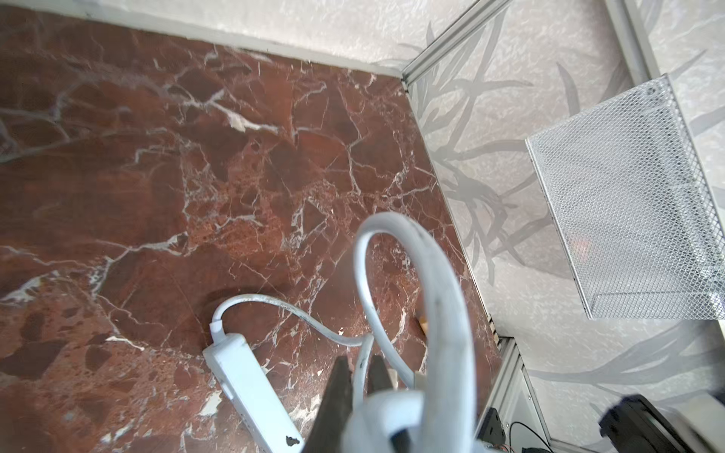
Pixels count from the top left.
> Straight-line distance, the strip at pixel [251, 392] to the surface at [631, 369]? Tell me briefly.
The 3D distance between the strip at pixel [251, 392] and the surface at [631, 369] comes to 775 millimeters.
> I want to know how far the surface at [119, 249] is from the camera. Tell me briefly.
The surface at [119, 249] sits 223 millimeters from the camera.
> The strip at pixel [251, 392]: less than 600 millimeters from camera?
Yes.
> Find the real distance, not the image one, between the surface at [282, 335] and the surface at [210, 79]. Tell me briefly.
Straight-line distance, the surface at [282, 335] to the surface at [210, 79]: 305 millimeters.
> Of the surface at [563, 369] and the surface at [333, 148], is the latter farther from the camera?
No.
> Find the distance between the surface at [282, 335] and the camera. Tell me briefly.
The estimated depth of the surface at [282, 335] from the camera is 299 millimeters.
